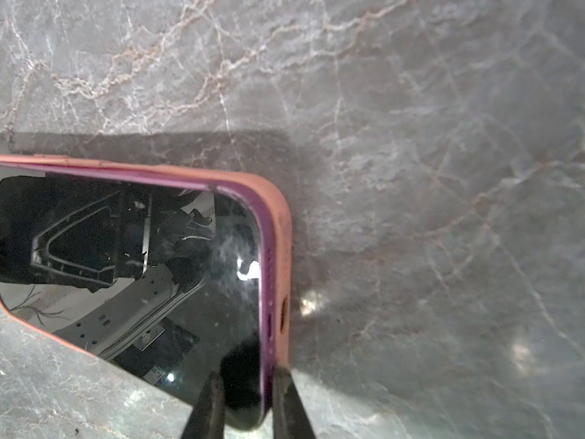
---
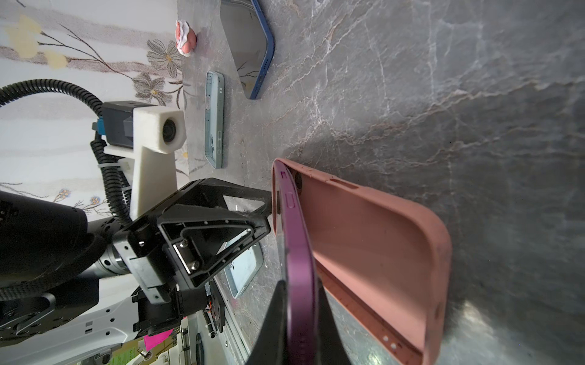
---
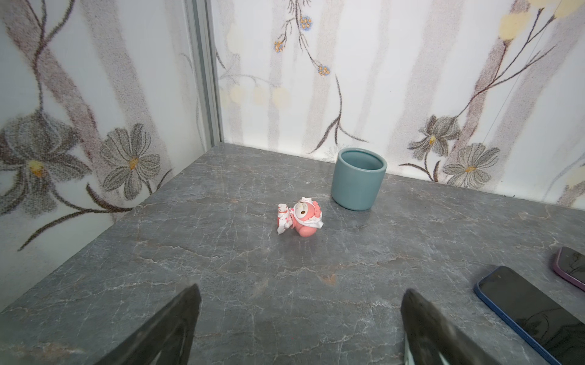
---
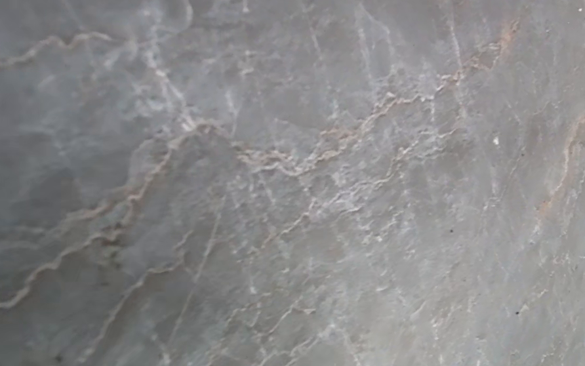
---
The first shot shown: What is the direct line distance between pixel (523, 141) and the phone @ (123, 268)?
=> 4 in.
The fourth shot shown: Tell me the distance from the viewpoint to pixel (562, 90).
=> 12 in.
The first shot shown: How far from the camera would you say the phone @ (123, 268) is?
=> 4 in.
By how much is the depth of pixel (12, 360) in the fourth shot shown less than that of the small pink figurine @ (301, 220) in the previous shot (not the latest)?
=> 7 in.
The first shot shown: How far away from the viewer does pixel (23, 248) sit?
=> 5 in.
